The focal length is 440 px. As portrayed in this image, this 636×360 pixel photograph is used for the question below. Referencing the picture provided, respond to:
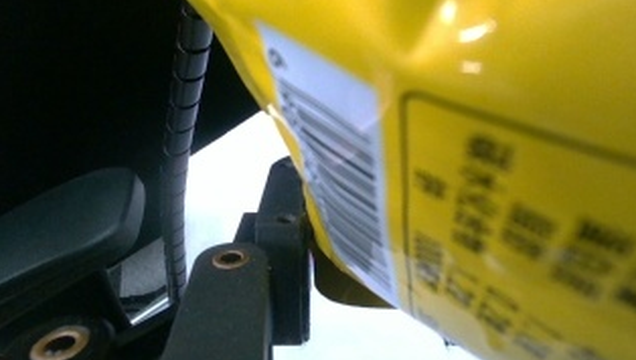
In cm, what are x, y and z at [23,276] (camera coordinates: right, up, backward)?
(-16.5, -5.4, -25.0)

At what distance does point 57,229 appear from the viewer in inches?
10.56

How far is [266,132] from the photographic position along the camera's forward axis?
0.379 metres

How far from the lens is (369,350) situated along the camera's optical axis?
21.2 cm

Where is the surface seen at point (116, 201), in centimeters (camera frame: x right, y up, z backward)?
(-12.2, -1.3, -27.0)

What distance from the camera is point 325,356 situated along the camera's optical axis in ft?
0.725

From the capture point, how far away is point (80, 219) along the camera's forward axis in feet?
0.879

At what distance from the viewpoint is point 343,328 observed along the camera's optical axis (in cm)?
22.6

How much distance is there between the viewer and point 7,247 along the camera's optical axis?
0.897 feet

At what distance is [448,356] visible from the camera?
0.635 feet

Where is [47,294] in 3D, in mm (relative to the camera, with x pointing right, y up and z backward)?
(-157, -67, -261)

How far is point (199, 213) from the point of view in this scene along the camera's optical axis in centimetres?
34.7
